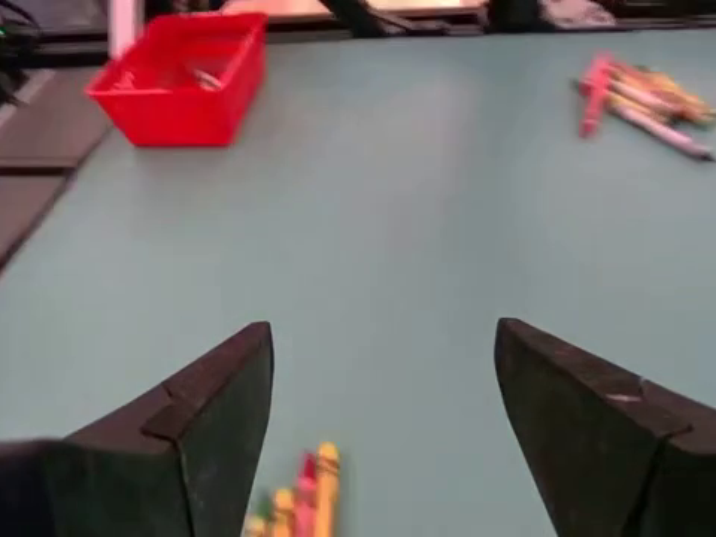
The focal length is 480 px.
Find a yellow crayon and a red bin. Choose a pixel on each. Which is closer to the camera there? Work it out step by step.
Yellow crayon: pixel (328, 457), depth ≈ 21.1 cm
Red bin: pixel (182, 94), depth ≈ 35.8 cm
Compare the depths: 21.1 < 35.8
Answer: yellow crayon
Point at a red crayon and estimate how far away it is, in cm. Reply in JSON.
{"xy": [305, 506], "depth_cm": 19.7}
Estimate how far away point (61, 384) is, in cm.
25.6
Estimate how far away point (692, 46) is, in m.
0.442
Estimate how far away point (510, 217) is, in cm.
31.3
